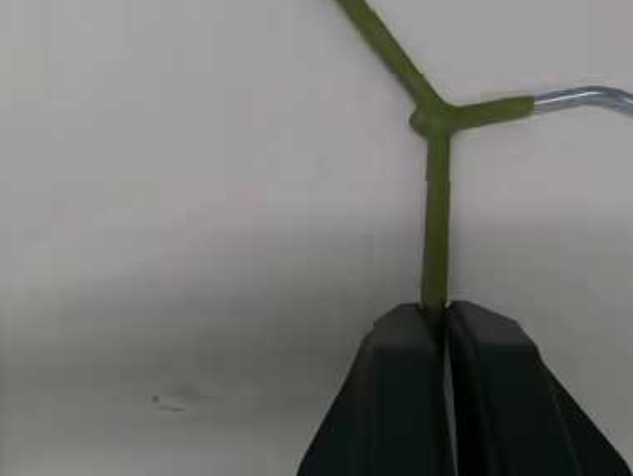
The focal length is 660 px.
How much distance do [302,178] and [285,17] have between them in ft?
0.095

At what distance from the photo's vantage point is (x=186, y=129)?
0.106 m

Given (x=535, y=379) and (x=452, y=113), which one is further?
(x=452, y=113)

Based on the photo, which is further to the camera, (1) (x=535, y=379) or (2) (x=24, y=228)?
(2) (x=24, y=228)

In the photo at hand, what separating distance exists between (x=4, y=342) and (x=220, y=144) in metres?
0.042

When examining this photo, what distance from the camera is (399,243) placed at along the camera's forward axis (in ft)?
0.339

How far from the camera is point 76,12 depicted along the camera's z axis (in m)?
0.111

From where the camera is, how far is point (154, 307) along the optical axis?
100mm

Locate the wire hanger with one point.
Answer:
[436, 195]

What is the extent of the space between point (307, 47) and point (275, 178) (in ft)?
0.078

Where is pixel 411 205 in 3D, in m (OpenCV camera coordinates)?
(0.015, -0.005, 0.105)

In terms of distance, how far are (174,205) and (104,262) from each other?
1.3 cm

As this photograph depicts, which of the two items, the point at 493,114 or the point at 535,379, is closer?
the point at 535,379

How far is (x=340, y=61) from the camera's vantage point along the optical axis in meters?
0.111

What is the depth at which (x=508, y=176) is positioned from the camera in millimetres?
107

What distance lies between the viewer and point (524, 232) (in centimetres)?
10.4

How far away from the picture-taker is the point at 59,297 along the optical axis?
0.098 m

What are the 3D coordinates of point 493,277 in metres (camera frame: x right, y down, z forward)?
(0.028, 0.006, 0.101)
